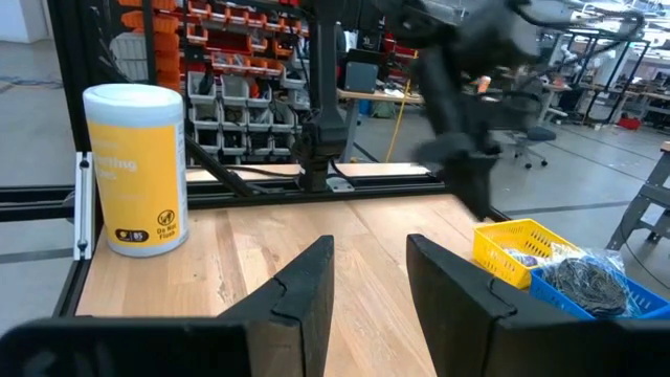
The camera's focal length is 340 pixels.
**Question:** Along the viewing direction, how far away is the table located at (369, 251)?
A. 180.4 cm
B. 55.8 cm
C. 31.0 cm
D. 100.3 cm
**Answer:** B

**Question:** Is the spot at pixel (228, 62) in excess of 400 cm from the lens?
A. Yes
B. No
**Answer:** B

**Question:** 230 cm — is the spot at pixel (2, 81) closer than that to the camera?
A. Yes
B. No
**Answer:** B

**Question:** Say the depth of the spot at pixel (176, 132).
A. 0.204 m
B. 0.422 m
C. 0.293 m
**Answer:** B

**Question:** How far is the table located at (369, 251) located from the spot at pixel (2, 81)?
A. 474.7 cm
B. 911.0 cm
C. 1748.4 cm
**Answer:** A

